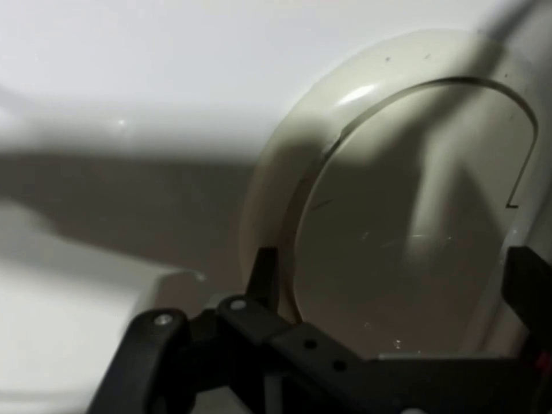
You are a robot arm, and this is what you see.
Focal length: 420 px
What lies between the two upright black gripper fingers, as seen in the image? Part of the pale, glossy surface with the rounded rim lies between the two fingers.
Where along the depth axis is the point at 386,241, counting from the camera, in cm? 17.6 centimetres
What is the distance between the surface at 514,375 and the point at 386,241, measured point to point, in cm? 9.3 centimetres
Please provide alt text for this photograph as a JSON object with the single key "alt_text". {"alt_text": "A black robotic gripper in front of a glossy, pale surface with a rounded outline and dark shadows across it."}
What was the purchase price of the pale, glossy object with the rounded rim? The photo cannot show its price.
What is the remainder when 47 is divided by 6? The remainder is 5.
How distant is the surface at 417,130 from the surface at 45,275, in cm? 14.2 centimetres
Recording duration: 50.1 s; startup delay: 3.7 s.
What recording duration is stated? The stated recording duration is 50.1 s.
